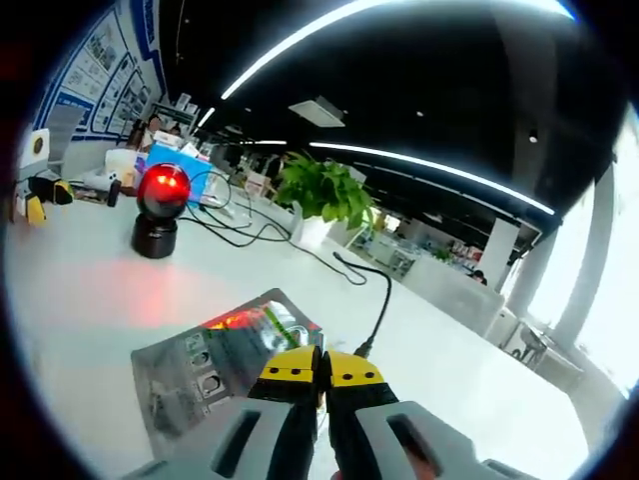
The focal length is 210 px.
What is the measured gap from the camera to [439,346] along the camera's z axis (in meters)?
0.39

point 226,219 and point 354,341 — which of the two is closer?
point 354,341

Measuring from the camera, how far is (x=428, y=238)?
16.585 ft

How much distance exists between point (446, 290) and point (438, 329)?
1.071 ft

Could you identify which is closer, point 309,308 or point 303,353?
point 303,353

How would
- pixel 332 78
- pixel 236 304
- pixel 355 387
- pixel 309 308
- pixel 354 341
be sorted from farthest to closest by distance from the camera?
pixel 332 78
pixel 309 308
pixel 354 341
pixel 236 304
pixel 355 387

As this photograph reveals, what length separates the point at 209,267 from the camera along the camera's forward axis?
1.001 ft

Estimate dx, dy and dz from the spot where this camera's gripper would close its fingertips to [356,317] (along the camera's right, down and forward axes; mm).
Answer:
(35, 75, 248)

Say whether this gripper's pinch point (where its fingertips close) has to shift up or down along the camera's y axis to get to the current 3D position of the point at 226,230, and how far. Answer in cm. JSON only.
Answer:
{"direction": "up", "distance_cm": 9.9}

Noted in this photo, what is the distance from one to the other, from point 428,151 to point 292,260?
3.76m

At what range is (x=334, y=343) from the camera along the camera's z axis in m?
0.27

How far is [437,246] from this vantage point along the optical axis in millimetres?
4930

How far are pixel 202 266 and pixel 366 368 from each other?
12.32 inches

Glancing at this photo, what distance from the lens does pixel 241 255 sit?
412 mm

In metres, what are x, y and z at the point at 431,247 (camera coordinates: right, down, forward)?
(2.547, 0.011, 5.002)

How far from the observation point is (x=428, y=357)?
323 mm

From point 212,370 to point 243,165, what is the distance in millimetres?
6179

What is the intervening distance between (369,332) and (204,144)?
6982 millimetres

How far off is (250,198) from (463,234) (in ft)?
17.03

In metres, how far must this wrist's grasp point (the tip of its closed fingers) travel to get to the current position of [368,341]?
0.12

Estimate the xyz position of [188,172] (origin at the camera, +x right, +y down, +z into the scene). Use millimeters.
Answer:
(-429, -222, 496)

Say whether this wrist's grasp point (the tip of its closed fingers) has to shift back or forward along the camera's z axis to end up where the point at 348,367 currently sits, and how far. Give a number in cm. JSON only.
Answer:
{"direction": "back", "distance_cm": 4.4}

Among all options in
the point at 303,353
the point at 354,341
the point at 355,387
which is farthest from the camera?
the point at 354,341

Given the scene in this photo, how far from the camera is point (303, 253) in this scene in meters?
0.62

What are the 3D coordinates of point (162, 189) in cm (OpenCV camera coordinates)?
(-23.6, -8.0, 21.6)

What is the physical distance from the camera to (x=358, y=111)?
3127 millimetres
